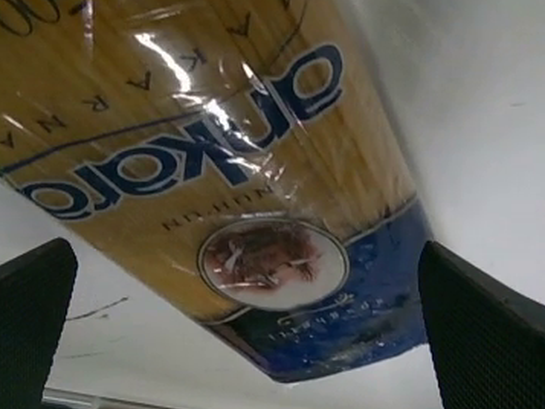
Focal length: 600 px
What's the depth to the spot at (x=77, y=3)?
8.9 cm
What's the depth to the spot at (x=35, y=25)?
9.1 cm
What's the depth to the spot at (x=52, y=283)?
13.4 cm
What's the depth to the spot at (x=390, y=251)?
17.4 cm
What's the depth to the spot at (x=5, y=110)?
10.5 cm
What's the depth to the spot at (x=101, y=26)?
9.4 cm
